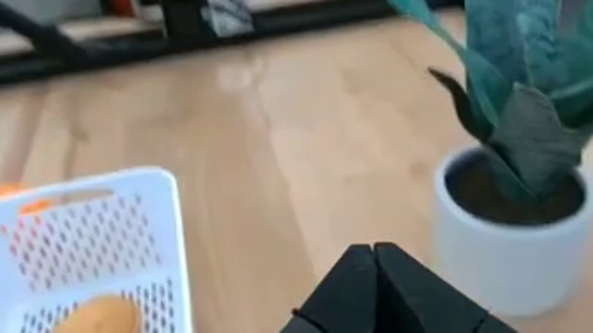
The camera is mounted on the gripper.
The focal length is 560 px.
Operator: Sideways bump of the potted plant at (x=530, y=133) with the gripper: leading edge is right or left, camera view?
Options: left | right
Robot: right
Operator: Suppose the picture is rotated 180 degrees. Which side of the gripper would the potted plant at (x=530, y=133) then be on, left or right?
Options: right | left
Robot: left
